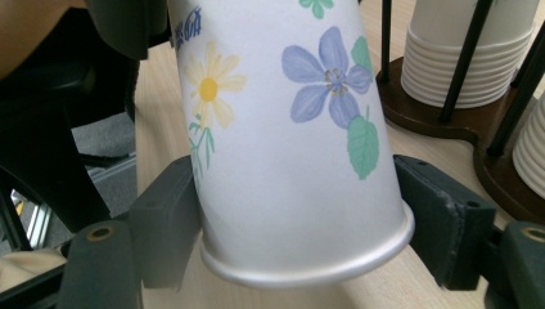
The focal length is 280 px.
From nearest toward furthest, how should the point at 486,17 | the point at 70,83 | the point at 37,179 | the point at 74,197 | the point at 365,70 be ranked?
the point at 365,70 < the point at 486,17 < the point at 70,83 < the point at 37,179 < the point at 74,197

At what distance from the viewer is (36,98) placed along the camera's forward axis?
0.30 meters

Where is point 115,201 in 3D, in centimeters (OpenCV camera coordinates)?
(-63.4, 19.1, 112.2)

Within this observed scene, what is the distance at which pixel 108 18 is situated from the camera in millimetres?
61

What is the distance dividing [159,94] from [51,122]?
0.456 feet

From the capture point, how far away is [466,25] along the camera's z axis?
16.3 centimetres

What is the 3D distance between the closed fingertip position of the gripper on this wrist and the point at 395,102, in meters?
0.15

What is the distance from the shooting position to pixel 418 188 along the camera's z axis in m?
0.07

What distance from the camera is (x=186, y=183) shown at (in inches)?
2.71

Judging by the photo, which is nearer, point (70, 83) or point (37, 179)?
point (70, 83)

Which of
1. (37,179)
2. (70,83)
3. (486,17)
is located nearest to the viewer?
(486,17)

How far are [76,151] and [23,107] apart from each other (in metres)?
0.10

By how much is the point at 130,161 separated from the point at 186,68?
54.36 inches

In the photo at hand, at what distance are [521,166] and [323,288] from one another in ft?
0.42

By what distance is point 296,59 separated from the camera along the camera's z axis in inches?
2.09

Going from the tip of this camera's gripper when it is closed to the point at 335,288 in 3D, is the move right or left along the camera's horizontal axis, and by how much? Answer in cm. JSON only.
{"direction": "right", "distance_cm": 2.4}

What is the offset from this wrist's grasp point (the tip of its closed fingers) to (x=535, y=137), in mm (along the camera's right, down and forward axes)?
(125, -15, 29)

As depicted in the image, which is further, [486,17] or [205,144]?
[486,17]

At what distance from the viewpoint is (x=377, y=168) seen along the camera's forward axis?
0.187 feet

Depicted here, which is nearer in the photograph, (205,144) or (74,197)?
(205,144)

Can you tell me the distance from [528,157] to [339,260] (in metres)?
0.15

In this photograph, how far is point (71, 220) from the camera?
16.79 inches

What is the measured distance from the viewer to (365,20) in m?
0.35

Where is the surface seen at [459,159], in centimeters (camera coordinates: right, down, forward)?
(12.4, 0.3, 18.3)

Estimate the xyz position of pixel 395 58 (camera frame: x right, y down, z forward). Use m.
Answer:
(0.124, -0.096, 0.279)

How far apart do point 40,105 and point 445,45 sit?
388mm

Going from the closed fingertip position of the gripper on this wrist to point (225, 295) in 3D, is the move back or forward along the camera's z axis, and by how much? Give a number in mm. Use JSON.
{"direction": "forward", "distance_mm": 44}
